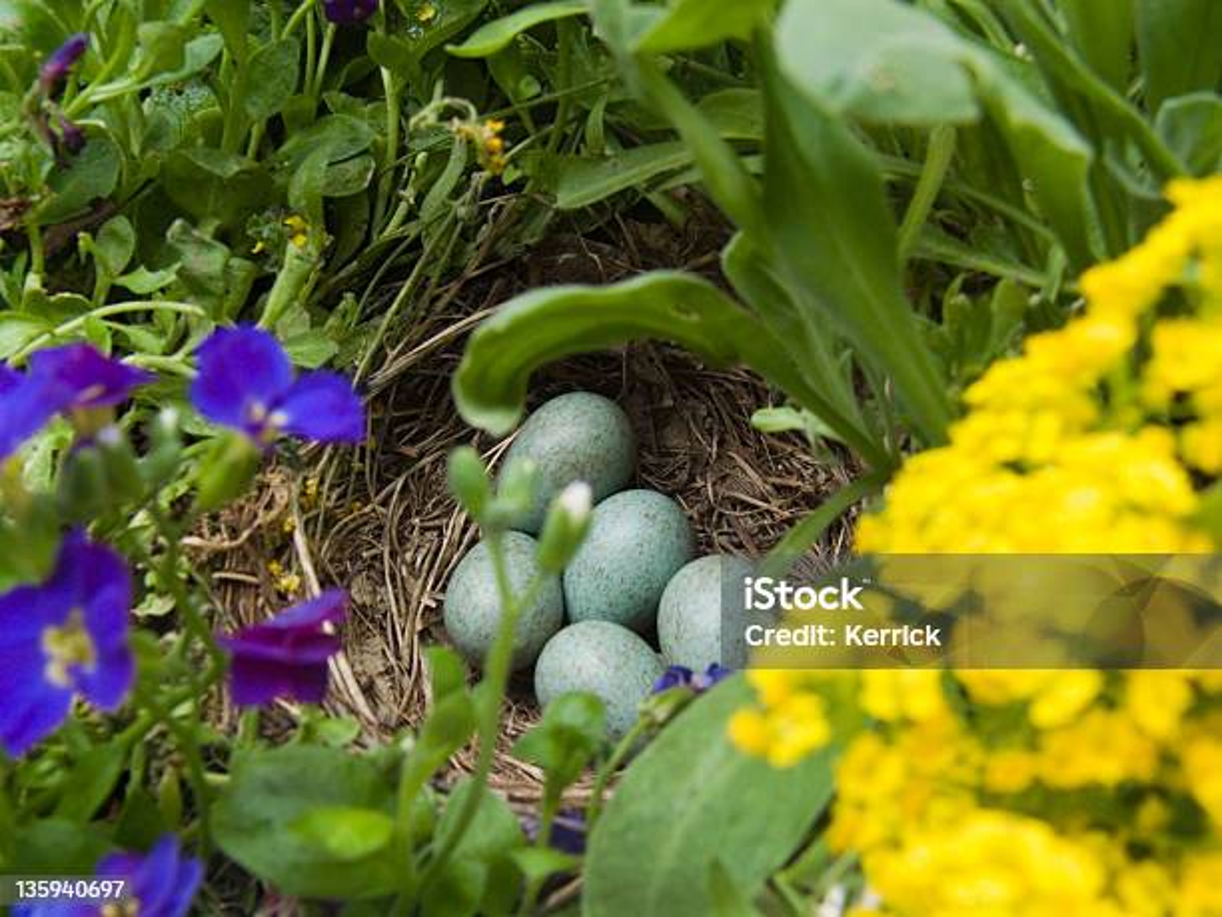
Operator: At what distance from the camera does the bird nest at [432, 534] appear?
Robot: About 45.1 centimeters.
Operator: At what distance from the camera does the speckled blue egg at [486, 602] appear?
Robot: About 42.5 centimeters.
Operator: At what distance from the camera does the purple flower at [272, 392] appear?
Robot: About 33.5 centimeters.
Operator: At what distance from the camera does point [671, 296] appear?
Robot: About 33.5 centimeters.
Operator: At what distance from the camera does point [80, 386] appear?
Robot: About 32.2 centimeters.
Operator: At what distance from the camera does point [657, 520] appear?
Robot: About 43.9 centimeters.
